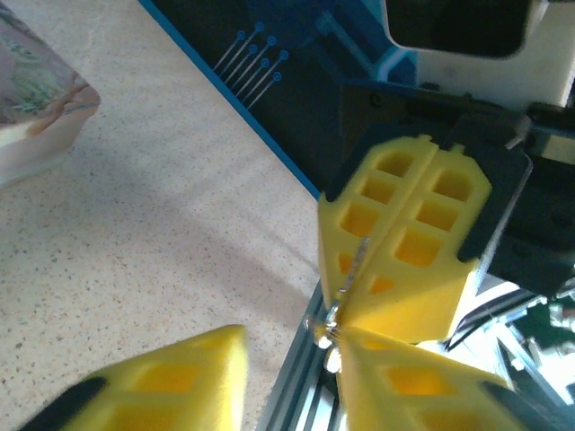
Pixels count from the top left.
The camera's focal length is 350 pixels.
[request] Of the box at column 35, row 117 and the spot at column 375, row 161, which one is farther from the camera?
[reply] the box at column 35, row 117
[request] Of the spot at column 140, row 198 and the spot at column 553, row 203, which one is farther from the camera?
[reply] the spot at column 140, row 198
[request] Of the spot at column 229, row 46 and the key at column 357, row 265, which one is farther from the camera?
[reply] the spot at column 229, row 46
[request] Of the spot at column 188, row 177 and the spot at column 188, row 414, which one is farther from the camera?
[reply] the spot at column 188, row 177
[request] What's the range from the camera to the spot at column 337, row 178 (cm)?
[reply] 11.6 cm
